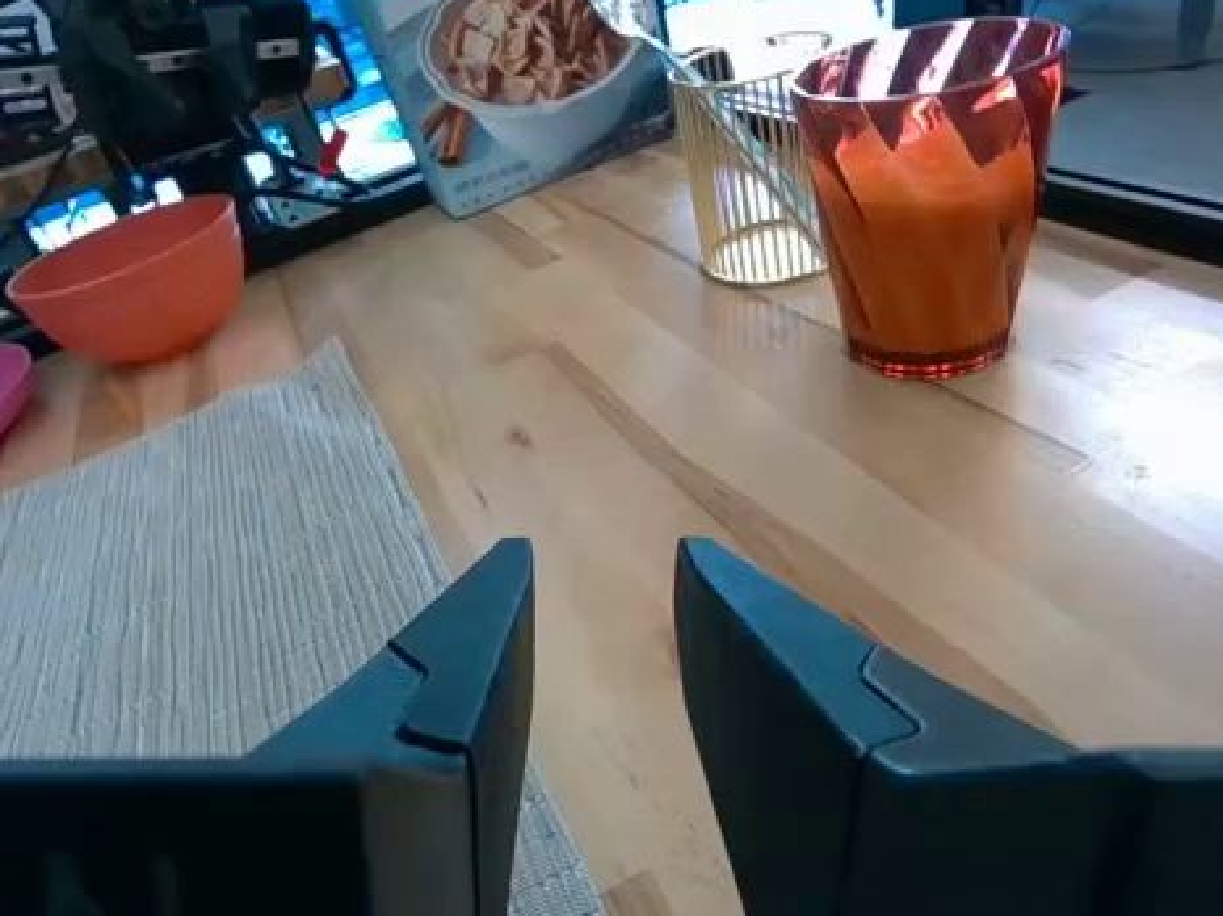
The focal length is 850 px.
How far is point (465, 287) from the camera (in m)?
0.540
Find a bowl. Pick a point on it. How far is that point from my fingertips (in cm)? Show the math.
Where the fingertips would meet: pixel (628, 592), depth ≈ 10.9 cm
Bowl: pixel (129, 295), depth ≈ 50.7 cm
Forward = object depth - fingertip depth = 50.7 - 10.9 = 39.8 cm
Right of the fingertips ≈ -26.0 cm
Down from the fingertips ≈ -10.9 cm
Distance = sqrt(forward^2 + right^2 + down^2) = sqrt(39.8^2 + (-26.0)^2 + (-10.9)^2) = 48.8 cm
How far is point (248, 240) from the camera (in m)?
0.664
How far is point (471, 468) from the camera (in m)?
0.374
